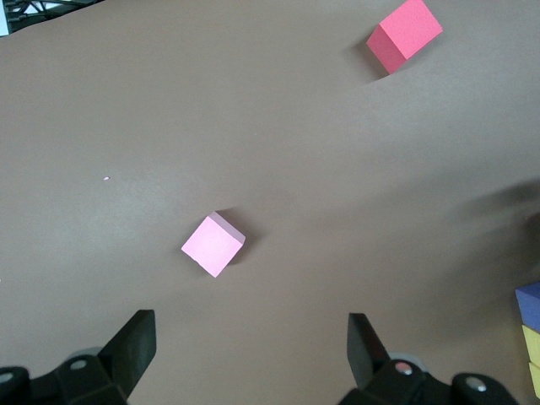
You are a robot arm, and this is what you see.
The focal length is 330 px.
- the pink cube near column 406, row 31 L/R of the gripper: right
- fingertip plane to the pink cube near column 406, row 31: 0.281m
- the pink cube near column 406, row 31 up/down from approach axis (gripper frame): 0.265m up
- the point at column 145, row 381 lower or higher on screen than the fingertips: lower
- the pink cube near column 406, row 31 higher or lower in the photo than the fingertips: higher
